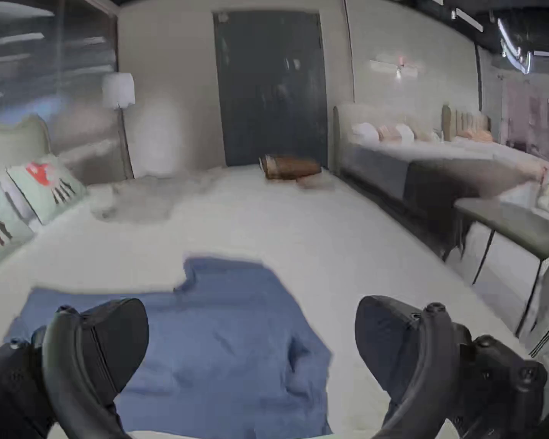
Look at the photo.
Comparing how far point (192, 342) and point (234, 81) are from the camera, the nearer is point (192, 342).
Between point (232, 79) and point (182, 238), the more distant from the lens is point (232, 79).
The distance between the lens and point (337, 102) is 9 feet.
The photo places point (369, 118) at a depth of 9 feet.
